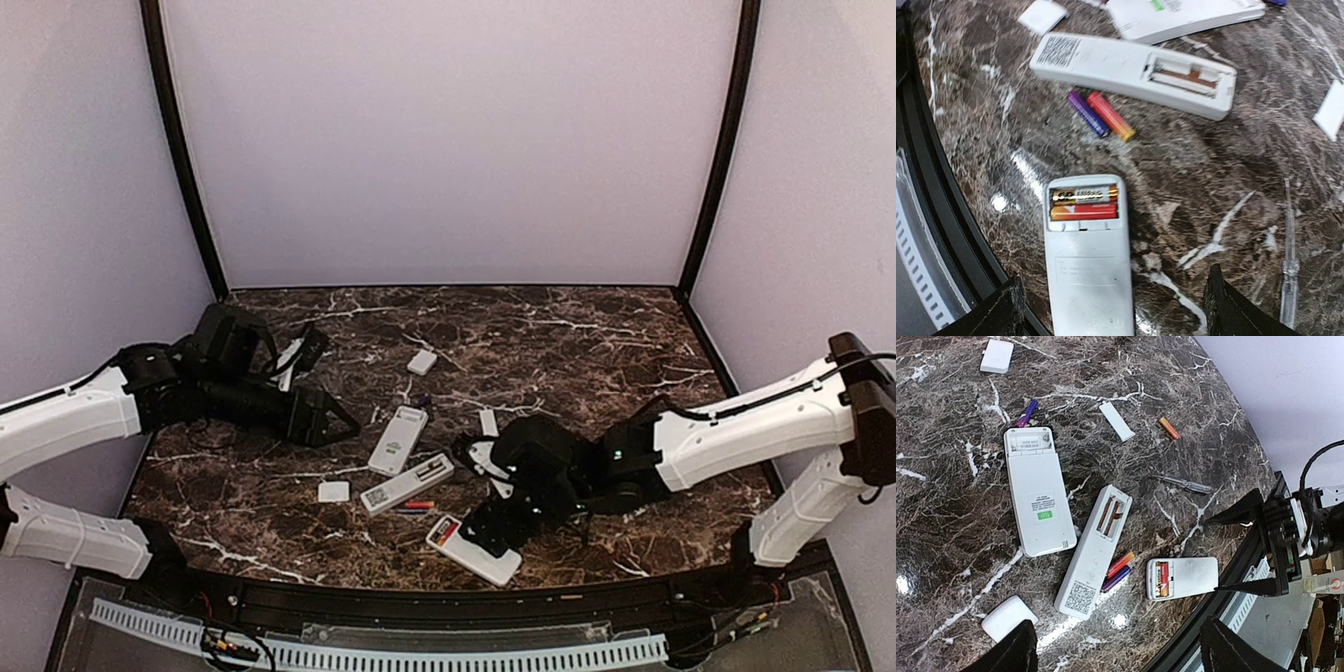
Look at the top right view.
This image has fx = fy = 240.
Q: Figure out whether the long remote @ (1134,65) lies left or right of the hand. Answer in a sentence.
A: In this image, the long remote @ (1134,65) sits on the gripper's right.
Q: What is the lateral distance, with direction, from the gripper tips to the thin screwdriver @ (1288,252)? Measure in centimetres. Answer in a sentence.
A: Measured left/right from the fingertips, the thin screwdriver @ (1288,252) sits 12.4 centimetres right.
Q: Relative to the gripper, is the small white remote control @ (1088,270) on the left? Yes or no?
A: Yes.
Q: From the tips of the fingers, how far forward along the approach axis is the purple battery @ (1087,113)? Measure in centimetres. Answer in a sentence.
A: In the pointing direction, the distance still to close between the jaws and the purple battery @ (1087,113) is 10.0 centimetres.
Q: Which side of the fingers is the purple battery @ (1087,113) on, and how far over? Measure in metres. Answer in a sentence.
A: The sideways correction needed to align the end effector with the purple battery @ (1087,113) is 0.019 metres left.
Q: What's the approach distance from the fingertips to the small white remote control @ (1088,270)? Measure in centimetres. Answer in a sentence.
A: The remaining forward travel before the fingers are even with the small white remote control @ (1088,270) is 3.4 centimetres.
